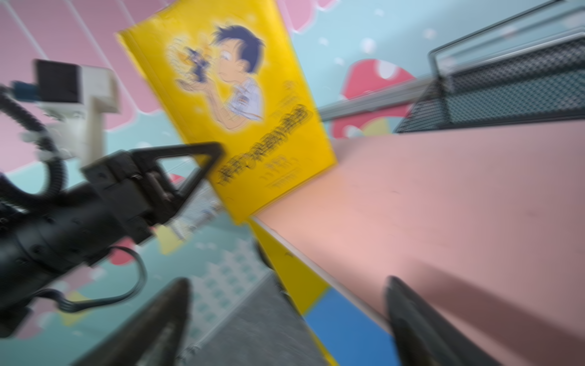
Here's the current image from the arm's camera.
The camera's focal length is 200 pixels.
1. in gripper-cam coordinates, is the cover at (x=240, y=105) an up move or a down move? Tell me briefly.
Up, as the camera sees it.
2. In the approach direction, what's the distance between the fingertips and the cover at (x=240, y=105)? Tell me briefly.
About 0.175m, forward only.
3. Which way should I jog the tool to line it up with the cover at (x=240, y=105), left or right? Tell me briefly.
Hmm, left.
